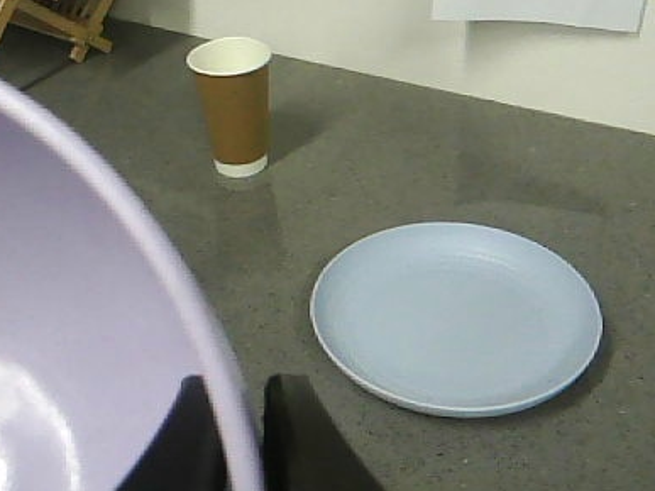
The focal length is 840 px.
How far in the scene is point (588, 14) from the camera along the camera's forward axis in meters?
0.90

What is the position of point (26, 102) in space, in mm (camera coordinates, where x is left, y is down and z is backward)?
(43, -21, -117)

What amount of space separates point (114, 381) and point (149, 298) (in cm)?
2.2

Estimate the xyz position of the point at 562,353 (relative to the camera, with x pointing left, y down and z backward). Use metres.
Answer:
(-0.177, 0.081, -0.657)

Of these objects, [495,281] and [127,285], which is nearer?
[127,285]

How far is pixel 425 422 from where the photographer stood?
2.030ft

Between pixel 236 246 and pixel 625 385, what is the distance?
359 millimetres

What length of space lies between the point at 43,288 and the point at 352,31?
37.93 inches

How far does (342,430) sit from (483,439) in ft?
0.32

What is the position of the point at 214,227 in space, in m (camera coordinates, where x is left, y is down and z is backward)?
(0.114, -0.018, -0.828)

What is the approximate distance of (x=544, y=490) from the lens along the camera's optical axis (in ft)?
1.87

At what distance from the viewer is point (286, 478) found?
8.9 cm

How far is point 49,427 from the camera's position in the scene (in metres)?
0.17

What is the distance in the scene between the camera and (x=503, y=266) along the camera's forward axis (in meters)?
0.74

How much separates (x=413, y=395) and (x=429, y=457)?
0.165ft

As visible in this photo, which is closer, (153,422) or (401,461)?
(153,422)

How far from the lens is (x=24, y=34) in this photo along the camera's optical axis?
126.1 centimetres

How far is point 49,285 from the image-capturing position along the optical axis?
159mm

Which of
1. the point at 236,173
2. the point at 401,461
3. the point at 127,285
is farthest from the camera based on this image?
the point at 236,173

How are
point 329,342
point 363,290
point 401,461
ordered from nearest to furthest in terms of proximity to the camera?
point 401,461
point 329,342
point 363,290

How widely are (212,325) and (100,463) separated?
0.07 meters

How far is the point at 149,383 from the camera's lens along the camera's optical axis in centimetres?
15.5

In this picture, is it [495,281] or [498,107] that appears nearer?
[495,281]
